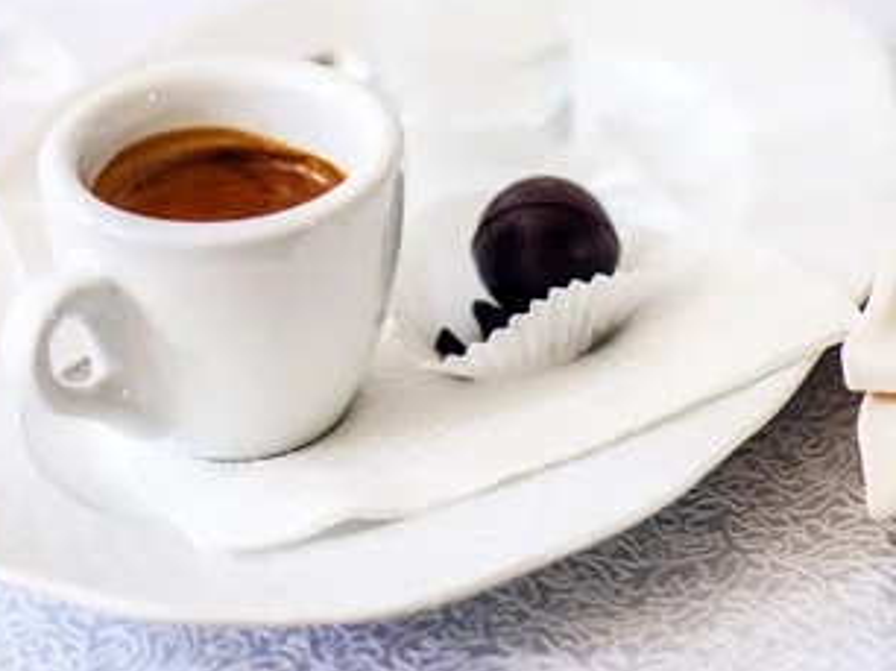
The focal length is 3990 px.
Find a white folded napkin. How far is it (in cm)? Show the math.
Pixel: (510, 414)
Edge pixels: (147, 502), (850, 303)
Span in the image = √((850 - 147)² + (502 - 303)²) = 731 px
True span ≈ 12.8 cm
Distance from the camera = focal length × true span / span in the image = 3990 × 12.8 / 731 = 69.9 cm
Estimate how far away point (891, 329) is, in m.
0.681
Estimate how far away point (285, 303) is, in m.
0.686
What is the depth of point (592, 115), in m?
0.794
